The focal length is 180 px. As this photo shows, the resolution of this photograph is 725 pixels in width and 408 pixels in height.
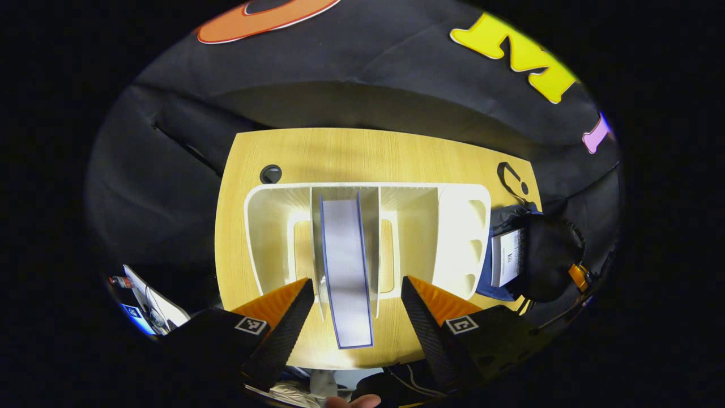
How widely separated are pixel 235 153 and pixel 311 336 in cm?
59.1

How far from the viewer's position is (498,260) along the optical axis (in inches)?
13.80

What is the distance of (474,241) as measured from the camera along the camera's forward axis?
0.778ft

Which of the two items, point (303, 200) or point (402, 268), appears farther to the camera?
point (402, 268)

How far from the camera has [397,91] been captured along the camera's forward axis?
0.27 meters

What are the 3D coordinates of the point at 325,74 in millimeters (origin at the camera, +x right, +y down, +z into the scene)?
(-63, -261, 229)

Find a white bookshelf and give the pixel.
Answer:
[453, 238]

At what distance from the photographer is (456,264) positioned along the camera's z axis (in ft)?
0.77

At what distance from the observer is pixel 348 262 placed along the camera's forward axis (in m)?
0.15

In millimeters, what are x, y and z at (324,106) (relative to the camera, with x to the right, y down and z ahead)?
(-81, -247, 331)

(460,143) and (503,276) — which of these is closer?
(503,276)

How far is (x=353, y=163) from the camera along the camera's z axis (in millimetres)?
429

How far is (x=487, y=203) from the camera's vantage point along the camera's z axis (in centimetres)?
22.7

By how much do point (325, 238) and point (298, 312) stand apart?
79 mm

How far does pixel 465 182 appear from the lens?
44.1cm

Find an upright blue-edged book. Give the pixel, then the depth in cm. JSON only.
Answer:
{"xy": [346, 266], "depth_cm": 15.5}

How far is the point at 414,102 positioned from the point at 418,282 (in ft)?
1.20

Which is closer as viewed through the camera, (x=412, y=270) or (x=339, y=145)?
(x=412, y=270)

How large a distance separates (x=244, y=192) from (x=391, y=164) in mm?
378
